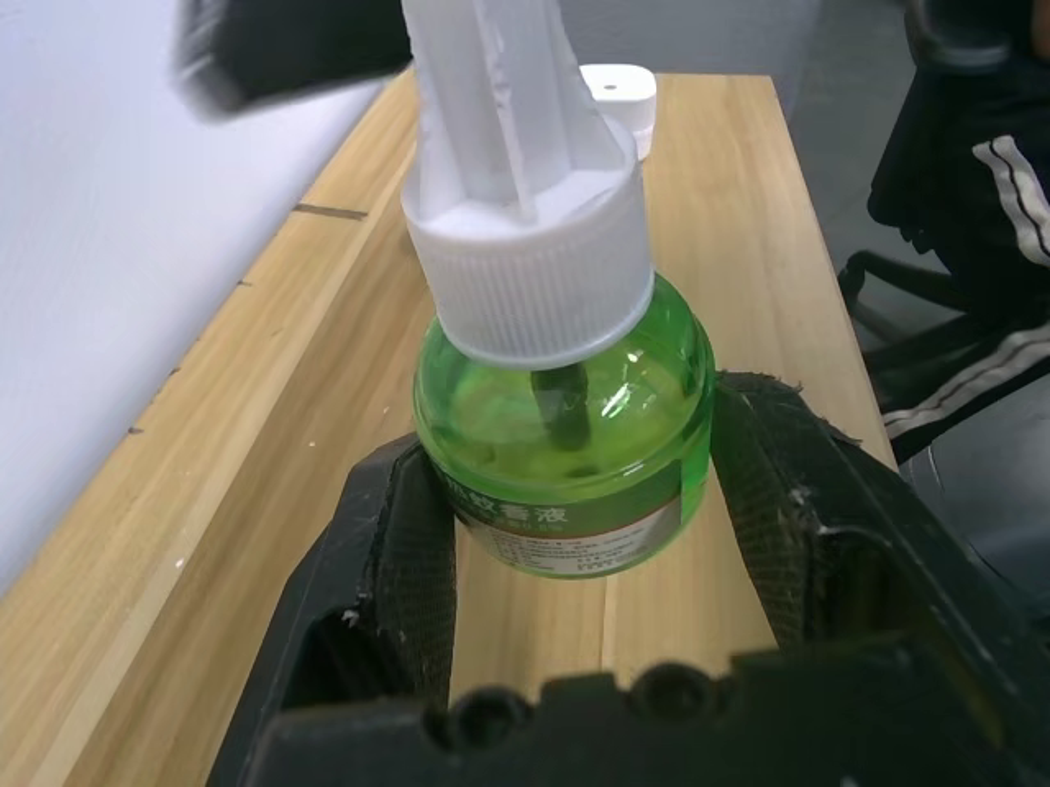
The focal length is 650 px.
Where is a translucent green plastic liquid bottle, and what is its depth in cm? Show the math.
Pixel: (614, 474)
Endpoints: (435, 465), (711, 410)
Apparent size = √((711 - 435)² + (465 - 410)²) = 281 px
Physical size ≈ 3.7 cm
Depth = focal length × physical size / apparent size = 650 × 3.7 / 281 = 8.6 cm
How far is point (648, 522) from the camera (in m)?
0.086
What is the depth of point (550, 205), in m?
0.062
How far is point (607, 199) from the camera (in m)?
0.062
